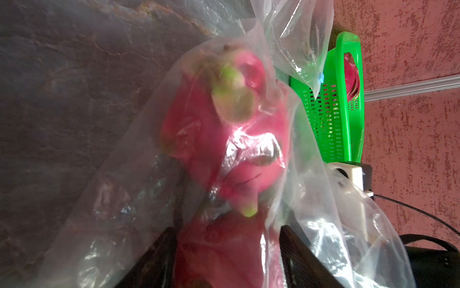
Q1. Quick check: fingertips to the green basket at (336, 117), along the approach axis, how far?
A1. 0.20 meters

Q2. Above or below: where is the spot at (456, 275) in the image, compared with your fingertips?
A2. below

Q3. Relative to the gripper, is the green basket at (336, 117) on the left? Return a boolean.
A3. false

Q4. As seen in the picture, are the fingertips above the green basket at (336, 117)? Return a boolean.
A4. false

